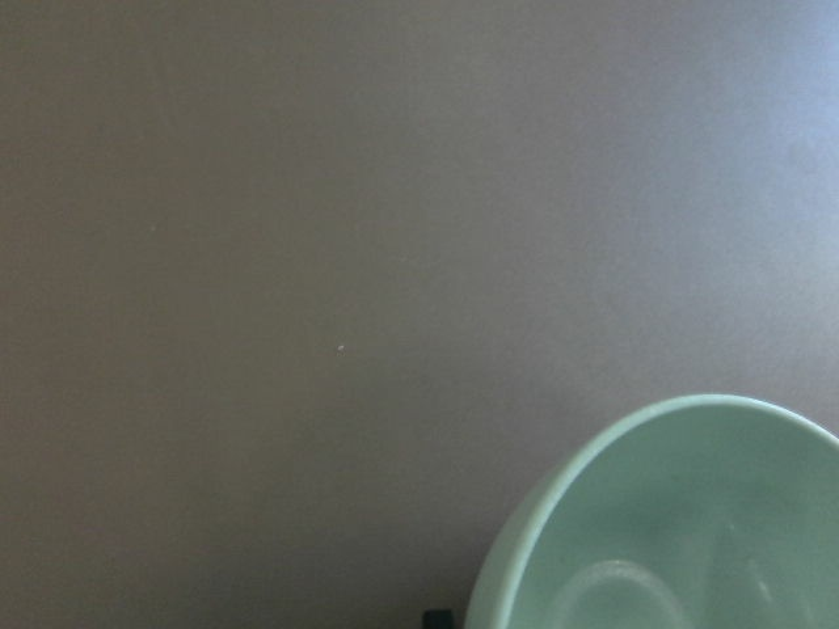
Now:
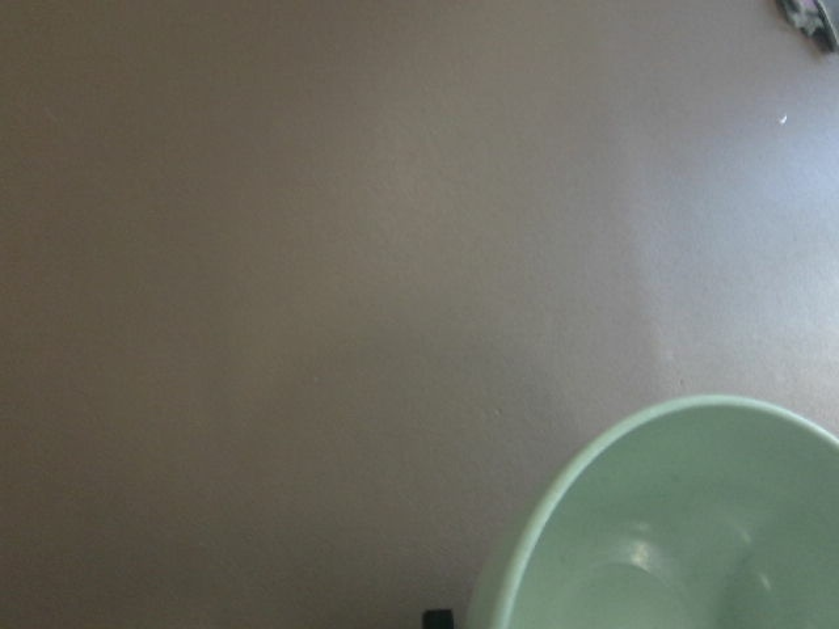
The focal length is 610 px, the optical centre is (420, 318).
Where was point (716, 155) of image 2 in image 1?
out of view
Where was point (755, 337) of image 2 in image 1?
out of view
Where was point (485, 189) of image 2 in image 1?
out of view
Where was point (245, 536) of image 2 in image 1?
out of view
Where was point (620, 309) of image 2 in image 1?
out of view
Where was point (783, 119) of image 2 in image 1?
out of view
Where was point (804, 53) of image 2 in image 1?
out of view
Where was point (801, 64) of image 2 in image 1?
out of view
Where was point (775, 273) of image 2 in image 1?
out of view
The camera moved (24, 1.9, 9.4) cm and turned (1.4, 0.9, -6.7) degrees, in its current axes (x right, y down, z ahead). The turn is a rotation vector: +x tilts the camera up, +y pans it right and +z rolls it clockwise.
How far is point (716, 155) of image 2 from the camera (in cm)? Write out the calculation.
Match in image 1: out of view, so can't triangulate
Depth by eye ~ 31.2 cm
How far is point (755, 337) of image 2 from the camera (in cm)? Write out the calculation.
Match in image 1: out of view, so can't triangulate
Depth by eye ~ 28.5 cm
